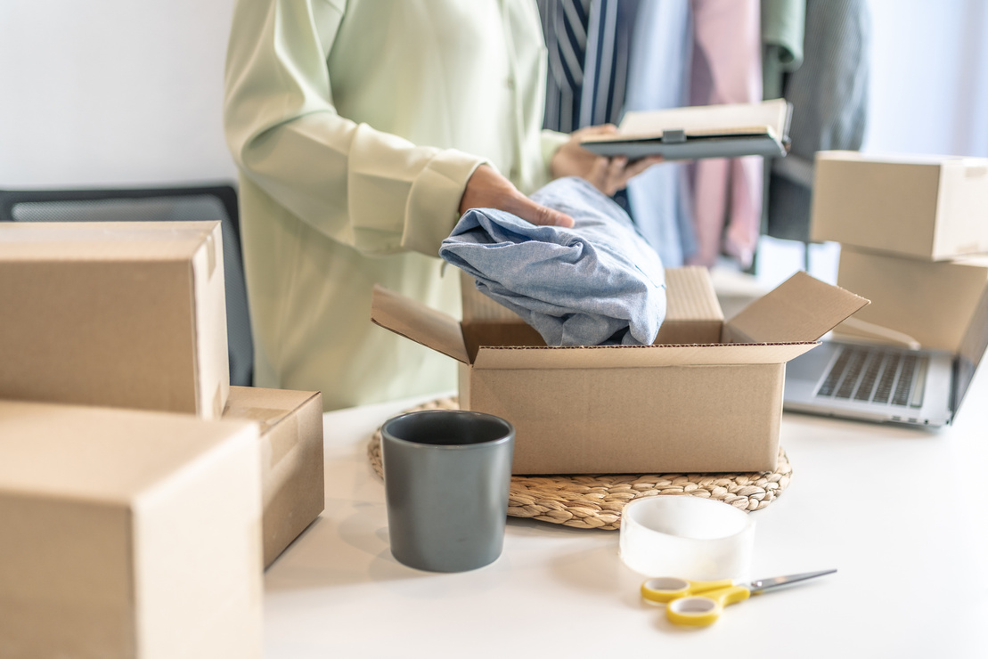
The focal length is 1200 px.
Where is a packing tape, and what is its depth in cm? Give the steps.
Location: (687, 539)
Edges: (621, 531), (752, 547)
Size in pixels = √((752 - 621)² + (547 - 531)²) = 132 px
Actual size ≈ 8.8 cm
Distance from the camera = focal length · actual size / size in pixels = 1200 · 8.8 / 132 = 80.0 cm
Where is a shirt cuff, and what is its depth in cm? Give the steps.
Location: (436, 200)
Edges: (413, 250), (460, 151)
Size in pixels = √((460 - 413)² + (250 - 151)²) = 110 px
Actual size ≈ 9.5 cm
Distance from the camera = focal length · actual size / size in pixels = 1200 · 9.5 / 110 = 103.6 cm
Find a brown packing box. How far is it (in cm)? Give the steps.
Location: (636, 382)
Edges: (371, 319), (866, 304)
Size in pixels = √((866 - 371)² + (319 - 304)²) = 495 px
Actual size ≈ 37.8 cm
Distance from the camera = focal length · actual size / size in pixels = 1200 · 37.8 / 495 = 91.6 cm
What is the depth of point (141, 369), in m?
0.71
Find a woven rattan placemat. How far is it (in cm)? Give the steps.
Location: (619, 489)
Edges: (371, 466), (777, 495)
Size in pixels = √((777 - 371)² + (495 - 466)²) = 407 px
Actual size ≈ 30.5 cm
Distance from the camera = focal length · actual size / size in pixels = 1200 · 30.5 / 407 = 89.9 cm
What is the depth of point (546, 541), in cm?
84.8
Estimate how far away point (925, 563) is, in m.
0.83
